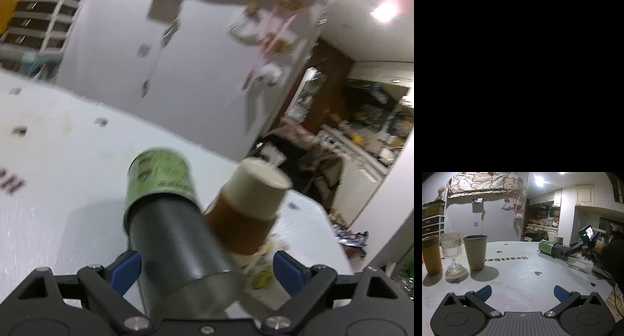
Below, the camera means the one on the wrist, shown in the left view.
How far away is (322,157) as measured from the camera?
1.037 metres

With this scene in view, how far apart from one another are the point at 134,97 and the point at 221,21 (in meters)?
0.540

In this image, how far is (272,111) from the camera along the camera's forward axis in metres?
1.042

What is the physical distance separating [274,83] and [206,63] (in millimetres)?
311

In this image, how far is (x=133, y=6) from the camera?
926 mm

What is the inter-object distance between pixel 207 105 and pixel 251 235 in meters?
0.919

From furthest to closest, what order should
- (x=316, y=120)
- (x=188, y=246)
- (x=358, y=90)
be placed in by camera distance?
(x=316, y=120), (x=358, y=90), (x=188, y=246)

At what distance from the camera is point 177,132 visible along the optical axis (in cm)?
113.6

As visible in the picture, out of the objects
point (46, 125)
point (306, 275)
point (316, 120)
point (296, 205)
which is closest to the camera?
point (306, 275)

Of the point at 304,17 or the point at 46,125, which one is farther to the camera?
the point at 304,17

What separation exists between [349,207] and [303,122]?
1658 mm

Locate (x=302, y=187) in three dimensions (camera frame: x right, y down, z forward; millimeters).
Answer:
(447, 84, 1070)

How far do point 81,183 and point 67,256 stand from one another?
0.109 m

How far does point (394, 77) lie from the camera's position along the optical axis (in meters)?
1.704

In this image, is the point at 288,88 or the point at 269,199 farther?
the point at 288,88

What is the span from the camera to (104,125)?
1.379 feet

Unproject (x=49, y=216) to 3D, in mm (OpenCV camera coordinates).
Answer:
(-154, 43, 195)

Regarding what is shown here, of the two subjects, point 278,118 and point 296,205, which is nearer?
point 296,205

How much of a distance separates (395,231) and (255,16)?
1.417 m

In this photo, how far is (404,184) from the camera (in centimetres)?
118.0

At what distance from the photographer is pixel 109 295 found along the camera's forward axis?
2.57 inches

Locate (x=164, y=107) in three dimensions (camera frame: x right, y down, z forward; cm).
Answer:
(-20.0, -28.4, 110.2)

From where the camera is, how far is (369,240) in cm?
130.8
